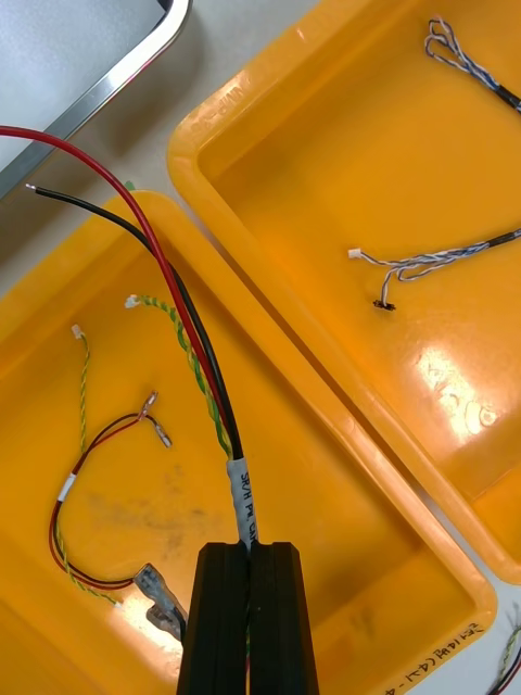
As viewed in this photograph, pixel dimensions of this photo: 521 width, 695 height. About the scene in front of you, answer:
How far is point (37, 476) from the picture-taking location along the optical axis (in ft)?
0.979

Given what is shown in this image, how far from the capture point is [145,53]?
0.767 ft

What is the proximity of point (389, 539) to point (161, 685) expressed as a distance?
0.217 metres

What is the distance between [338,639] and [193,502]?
0.155 meters

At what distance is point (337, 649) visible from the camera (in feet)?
1.043

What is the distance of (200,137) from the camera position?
208mm

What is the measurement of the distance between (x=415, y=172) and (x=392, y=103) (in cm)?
4.5

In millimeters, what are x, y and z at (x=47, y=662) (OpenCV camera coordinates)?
(-151, 234, 314)

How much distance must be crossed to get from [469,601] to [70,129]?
14.69 inches

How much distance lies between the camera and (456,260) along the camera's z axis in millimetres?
291

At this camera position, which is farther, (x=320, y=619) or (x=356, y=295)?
(x=320, y=619)

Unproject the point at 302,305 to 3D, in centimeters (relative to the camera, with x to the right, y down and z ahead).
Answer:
(2.7, -2.2, 22.6)

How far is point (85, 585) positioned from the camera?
31.6 cm

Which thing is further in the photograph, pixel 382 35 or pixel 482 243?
pixel 482 243

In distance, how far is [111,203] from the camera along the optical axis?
0.212 meters

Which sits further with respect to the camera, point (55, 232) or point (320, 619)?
point (320, 619)

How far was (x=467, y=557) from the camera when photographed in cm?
26.2

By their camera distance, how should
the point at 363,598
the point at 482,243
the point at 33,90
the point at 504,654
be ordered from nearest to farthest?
the point at 33,90
the point at 482,243
the point at 363,598
the point at 504,654

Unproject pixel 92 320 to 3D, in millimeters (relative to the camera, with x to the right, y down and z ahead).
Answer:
(-105, -17, 282)

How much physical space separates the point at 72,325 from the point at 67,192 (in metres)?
0.084

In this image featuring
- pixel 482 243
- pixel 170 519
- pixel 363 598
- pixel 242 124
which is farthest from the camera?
pixel 363 598

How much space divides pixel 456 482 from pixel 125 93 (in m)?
0.355

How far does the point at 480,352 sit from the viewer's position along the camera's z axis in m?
0.305
